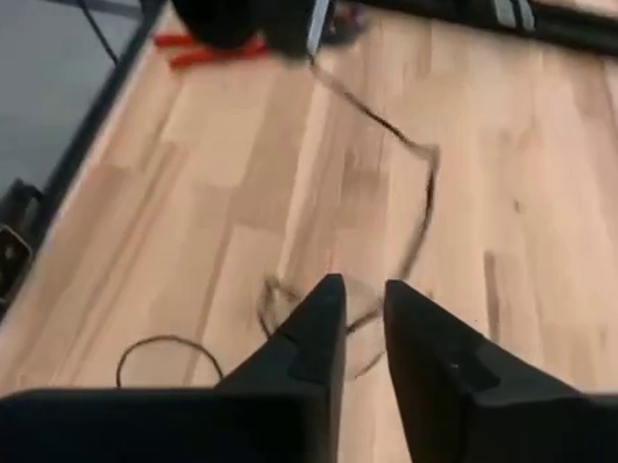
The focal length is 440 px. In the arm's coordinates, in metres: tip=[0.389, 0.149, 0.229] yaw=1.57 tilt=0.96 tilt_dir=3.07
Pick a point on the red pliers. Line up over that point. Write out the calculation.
Red pliers: pixel (166, 41)
Spot straight below the gripper: (306, 435)
Error right in the image ≈ -0.158 m
Error up in the image ≈ 0.371 m
Image right, in the arm's axes = (cos(yaw), sin(yaw)) = (cos(1.57), sin(1.57)) = (0.001, 1.000)
Image up, in the arm's axes = (-sin(yaw), cos(yaw)) = (-1.000, 0.001)
Move = error right × image right + error up × image up = -0.158 × (0.001, 1.000) + 0.371 × (-1.000, 0.001) = (-0.371, -0.158) m
New position = tip + move = (0.389, 0.149) + (-0.371, -0.158) = (0.018, -0.009) m
Length of the move = √((-0.371)² + (-0.158)²) = 0.403 m
Lined up before moving (within 0.02 m)? 0.403 ≥ 0.02, so no
